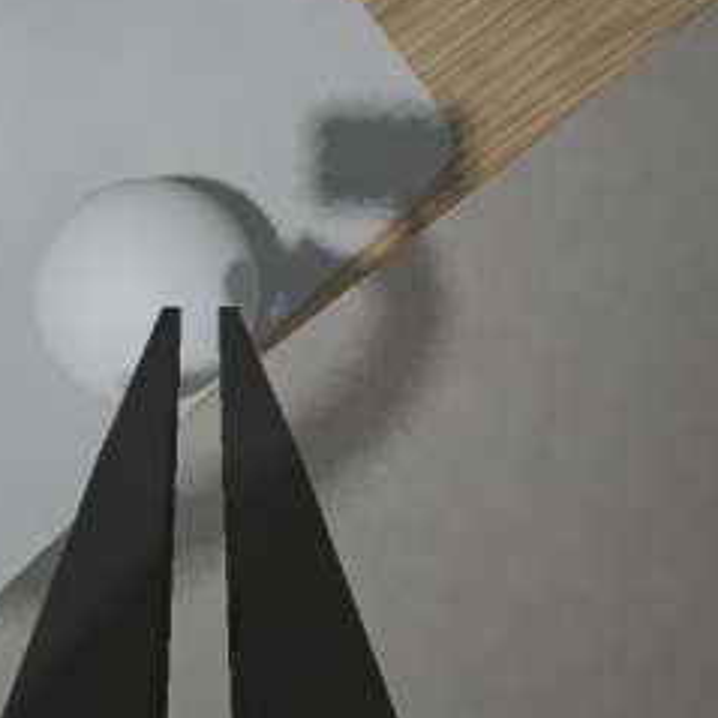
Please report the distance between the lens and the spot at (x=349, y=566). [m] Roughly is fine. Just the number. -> 1.2
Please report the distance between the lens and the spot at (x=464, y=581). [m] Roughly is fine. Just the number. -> 1.3
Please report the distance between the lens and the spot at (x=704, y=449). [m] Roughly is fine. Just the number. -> 1.5
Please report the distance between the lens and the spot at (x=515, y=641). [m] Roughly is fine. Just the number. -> 1.4
